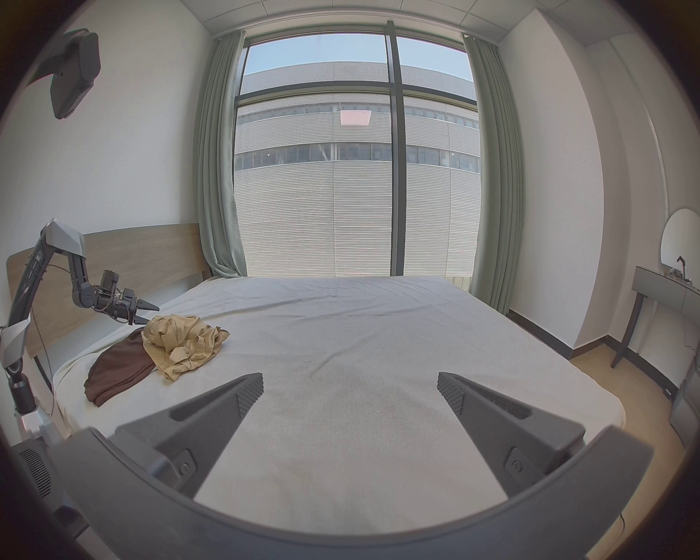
Let me know the depth of the surface at (268, 367). I need it in feet. Reply in plain English. The surface at (268, 367) sits about 1.6 feet away.
Let me know the depth of the surface at (328, 117). I need it in feet. Reply in plain English. The surface at (328, 117) sits about 4.2 feet away.
Let me know the depth of the surface at (438, 253). I need it in feet. Reply in plain English. The surface at (438, 253) sits about 5.0 feet away.
Let me know the depth of the surface at (391, 446). I need it in feet. Reply in plain English. The surface at (391, 446) sits about 0.9 feet away.
Let me know the depth of the surface at (362, 268). I need it in feet. Reply in plain English. The surface at (362, 268) sits about 5.4 feet away.
